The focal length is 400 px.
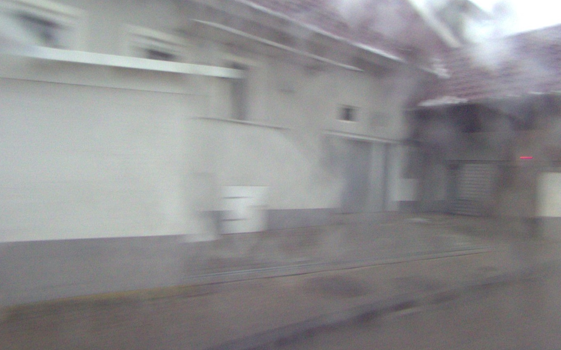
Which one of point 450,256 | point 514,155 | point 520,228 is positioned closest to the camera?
point 450,256

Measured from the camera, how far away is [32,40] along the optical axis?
366 centimetres

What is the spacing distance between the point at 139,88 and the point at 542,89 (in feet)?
32.8

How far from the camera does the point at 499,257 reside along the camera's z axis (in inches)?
288

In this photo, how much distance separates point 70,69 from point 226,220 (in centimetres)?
438

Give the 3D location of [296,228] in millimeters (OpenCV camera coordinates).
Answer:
(329, 1069, 8377)

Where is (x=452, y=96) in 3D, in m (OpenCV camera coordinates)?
(5.05, -2.21, 11.90)

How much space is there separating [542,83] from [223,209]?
8.64m

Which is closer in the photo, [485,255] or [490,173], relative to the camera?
[485,255]

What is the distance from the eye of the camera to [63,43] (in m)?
3.78

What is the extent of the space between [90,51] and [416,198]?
12.7 meters

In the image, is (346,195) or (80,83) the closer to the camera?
(80,83)

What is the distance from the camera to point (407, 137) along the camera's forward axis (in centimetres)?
1397

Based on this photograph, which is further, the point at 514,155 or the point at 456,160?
the point at 456,160

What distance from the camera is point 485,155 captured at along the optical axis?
541 inches

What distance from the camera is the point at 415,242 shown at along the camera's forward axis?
7.81m

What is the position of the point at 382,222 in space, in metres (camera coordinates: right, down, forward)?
(2.50, 1.12, 9.90)

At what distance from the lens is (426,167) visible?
48.8ft

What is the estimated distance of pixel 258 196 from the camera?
8.27m

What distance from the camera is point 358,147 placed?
12484 millimetres

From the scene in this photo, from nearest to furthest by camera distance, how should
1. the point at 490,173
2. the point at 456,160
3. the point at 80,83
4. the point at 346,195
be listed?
the point at 80,83, the point at 346,195, the point at 490,173, the point at 456,160

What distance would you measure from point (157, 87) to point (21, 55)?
50.2 inches

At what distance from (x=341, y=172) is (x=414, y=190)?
377 centimetres
